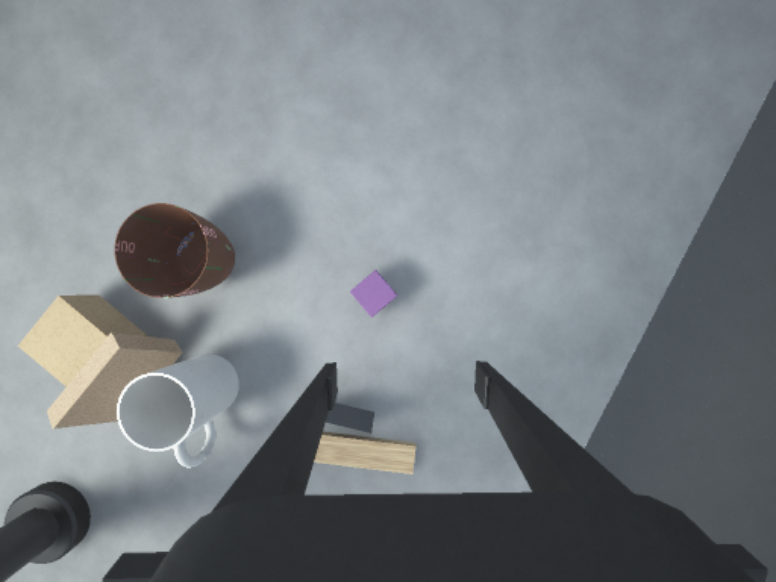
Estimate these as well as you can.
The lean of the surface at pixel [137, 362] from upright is 24°.
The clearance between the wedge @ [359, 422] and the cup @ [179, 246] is 0.182 m.
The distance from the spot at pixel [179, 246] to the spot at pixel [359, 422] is 0.304 m.
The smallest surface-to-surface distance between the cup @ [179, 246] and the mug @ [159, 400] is 0.072 m.
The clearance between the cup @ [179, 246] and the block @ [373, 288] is 0.141 m.
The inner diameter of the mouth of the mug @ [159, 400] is 0.072 m.
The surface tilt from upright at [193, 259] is 90°.
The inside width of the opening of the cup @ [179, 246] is 0.092 m.
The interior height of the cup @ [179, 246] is 0.074 m.
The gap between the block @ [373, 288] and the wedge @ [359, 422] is 0.116 m.
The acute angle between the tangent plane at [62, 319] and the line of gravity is 90°.
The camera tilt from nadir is 1°.
